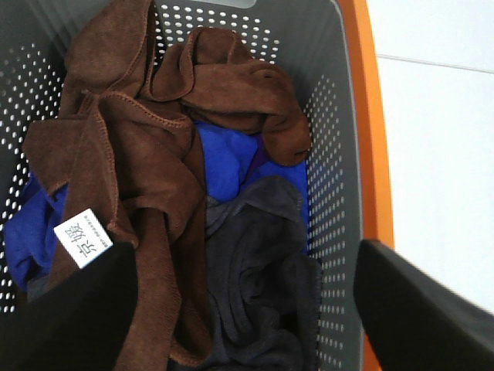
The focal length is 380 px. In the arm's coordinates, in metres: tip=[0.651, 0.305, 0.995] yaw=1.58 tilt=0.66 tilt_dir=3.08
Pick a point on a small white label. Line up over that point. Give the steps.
Small white label: at (83, 238)
Going straight down, the gripper lands at: (225, 278)
Gap right in the image ≈ -0.095 m
Gap up in the image ≈ 0.024 m
Image right, in the arm's axes = (cos(yaw), sin(yaw)) = (cos(1.58), sin(1.58)) = (-0.009, 1.000)
Image up, in the arm's axes = (-sin(yaw), cos(yaw)) = (-1.000, -0.009)
Move = gap right × image right + gap up × image up = -0.095 × (-0.009, 1.000) + 0.024 × (-1.000, -0.009) = (-0.023, -0.095) m
New position = tip + move = (0.651, 0.305) + (-0.023, -0.095) = (0.628, 0.210) m
Distance to move = √((-0.023)² + (-0.095)²) = 0.098 m
Already lined up (within 0.02 m)? 0.098 ≥ 0.02, so no
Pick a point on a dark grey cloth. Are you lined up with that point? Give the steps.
Dark grey cloth: at (258, 285)
Going straight down, the gripper lands at: (225, 278)
Gap right in the image ≈ 0.026 m
Gap up in the image ≈ -0.004 m
Image right, in the arm's axes = (cos(yaw), sin(yaw)) = (cos(1.58), sin(1.58)) = (-0.009, 1.000)
Image up, in the arm's axes = (-sin(yaw), cos(yaw)) = (-1.000, -0.009)
Move = gap right × image right + gap up × image up = 0.026 × (-0.009, 1.000) + (-0.004) × (-1.000, -0.009) = (0.004, 0.026) m
New position = tip + move = (0.651, 0.305) + (0.004, 0.026) = (0.655, 0.331) m
Distance to move = √(0.004² + 0.026²) = 0.026 m
Lined up (within 0.02 m)? 0.026 ≥ 0.02, so no
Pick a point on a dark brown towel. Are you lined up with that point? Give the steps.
Dark brown towel: at (139, 139)
Going straight down, the gripper lands at: (225, 278)
Gap right in the image ≈ -0.068 m
Gap up in the image ≈ 0.099 m
Image right, in the arm's axes = (cos(yaw), sin(yaw)) = (cos(1.58), sin(1.58)) = (-0.009, 1.000)
Image up, in the arm's axes = (-sin(yaw), cos(yaw)) = (-1.000, -0.009)
Move = gap right × image right + gap up × image up = -0.068 × (-0.009, 1.000) + 0.099 × (-1.000, -0.009) = (-0.098, -0.069) m
New position = tip + move = (0.651, 0.305) + (-0.098, -0.069) = (0.553, 0.236) m
Distance to move = √((-0.098)² + (-0.069)²) = 0.120 m
Lined up (within 0.02 m)? 0.120 ≥ 0.02, so no
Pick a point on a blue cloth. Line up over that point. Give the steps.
Blue cloth: at (223, 158)
Going straight down, the gripper lands at: (225, 278)
Gap right in the image ≈ -0.004 m
Gap up in the image ≈ 0.103 m
Image right, in the arm's axes = (cos(yaw), sin(yaw)) = (cos(1.58), sin(1.58)) = (-0.009, 1.000)
Image up, in the arm's axes = (-sin(yaw), cos(yaw)) = (-1.000, -0.009)
Move = gap right × image right + gap up × image up = -0.004 × (-0.009, 1.000) + 0.103 × (-1.000, -0.009) = (-0.103, -0.005) m
New position = tip + move = (0.651, 0.305) + (-0.103, -0.005) = (0.548, 0.300) m
Distance to move = √((-0.103)² + (-0.005)²) = 0.103 m
Already lined up (within 0.02 m)? 0.103 ≥ 0.02, so no
